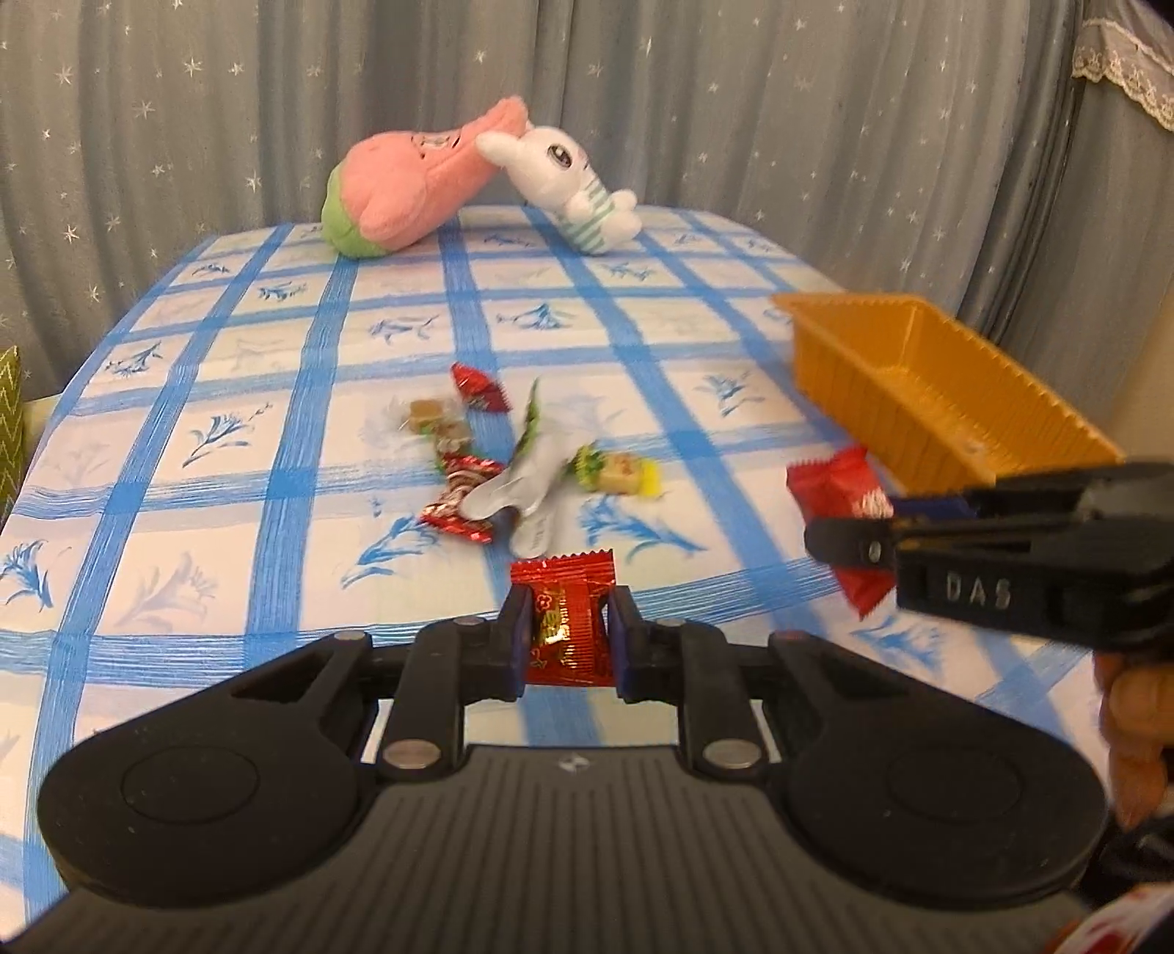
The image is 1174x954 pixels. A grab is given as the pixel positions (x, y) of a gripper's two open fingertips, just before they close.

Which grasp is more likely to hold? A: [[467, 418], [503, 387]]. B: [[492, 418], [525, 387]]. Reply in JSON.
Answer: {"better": "A", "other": "slips"}

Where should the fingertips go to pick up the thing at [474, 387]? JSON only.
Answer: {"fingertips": [[440, 378], [511, 419]]}

